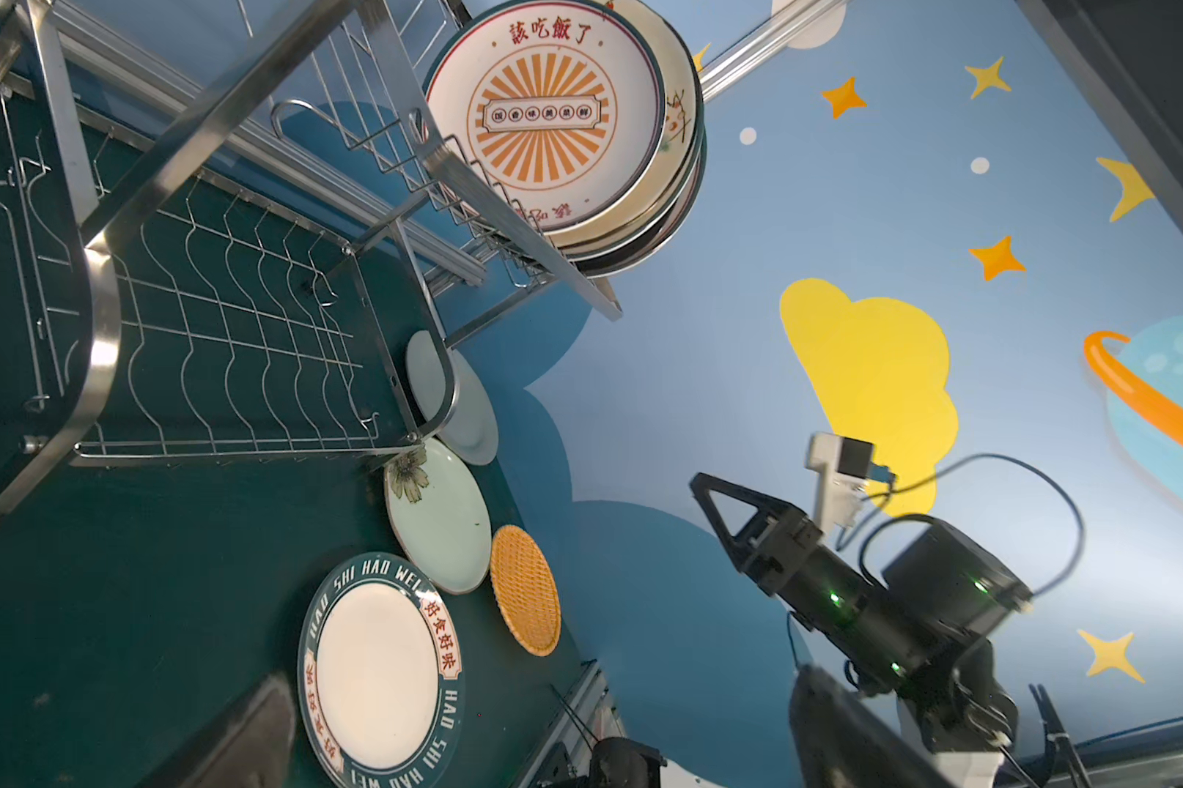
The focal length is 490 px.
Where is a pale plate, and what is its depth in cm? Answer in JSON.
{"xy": [544, 87], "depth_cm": 36.6}
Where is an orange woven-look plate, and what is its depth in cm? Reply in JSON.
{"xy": [525, 587], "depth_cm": 72.6}
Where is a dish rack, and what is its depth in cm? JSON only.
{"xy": [188, 291], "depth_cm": 43.5}
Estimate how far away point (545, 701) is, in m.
0.664
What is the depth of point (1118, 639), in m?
0.611
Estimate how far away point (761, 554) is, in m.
0.390
